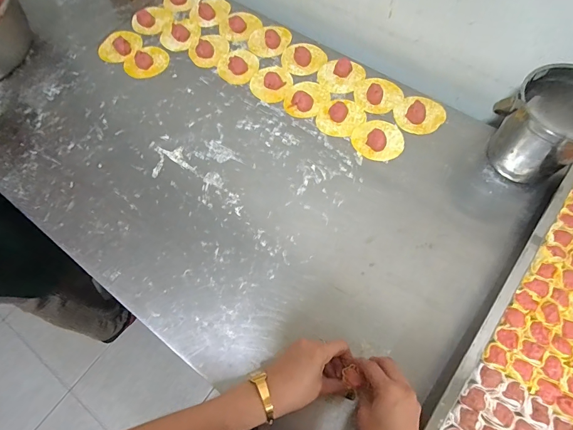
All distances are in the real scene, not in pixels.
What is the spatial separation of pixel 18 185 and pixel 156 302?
33.2 cm

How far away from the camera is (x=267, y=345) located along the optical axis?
0.490 metres

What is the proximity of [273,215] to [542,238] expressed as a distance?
381 millimetres

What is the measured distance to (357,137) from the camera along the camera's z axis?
61.4 cm

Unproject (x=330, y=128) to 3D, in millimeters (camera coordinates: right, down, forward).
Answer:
(79, -154, 624)

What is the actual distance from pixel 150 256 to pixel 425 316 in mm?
419

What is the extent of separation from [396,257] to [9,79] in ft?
2.616

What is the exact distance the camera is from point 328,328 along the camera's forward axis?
0.498 m

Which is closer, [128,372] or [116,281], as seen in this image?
[116,281]

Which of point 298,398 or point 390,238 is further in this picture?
point 390,238

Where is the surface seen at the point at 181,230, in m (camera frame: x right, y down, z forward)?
(-0.168, 0.025, 0.559)

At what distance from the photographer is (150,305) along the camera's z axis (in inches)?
20.25

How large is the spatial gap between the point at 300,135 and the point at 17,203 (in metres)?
0.486

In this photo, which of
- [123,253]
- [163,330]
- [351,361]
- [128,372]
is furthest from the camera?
[128,372]

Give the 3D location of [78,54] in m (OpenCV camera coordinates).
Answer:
(-0.425, -0.328, 0.713)

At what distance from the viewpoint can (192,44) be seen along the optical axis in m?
0.709

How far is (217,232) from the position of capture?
0.556m

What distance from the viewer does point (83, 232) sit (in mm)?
564

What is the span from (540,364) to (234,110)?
1.969ft

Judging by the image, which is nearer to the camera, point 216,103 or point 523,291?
point 523,291

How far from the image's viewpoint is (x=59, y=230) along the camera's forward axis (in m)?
0.564

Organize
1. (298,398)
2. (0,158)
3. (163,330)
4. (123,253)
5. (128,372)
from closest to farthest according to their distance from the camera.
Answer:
(298,398) → (163,330) → (123,253) → (0,158) → (128,372)

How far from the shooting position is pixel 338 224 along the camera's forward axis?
1.806 ft
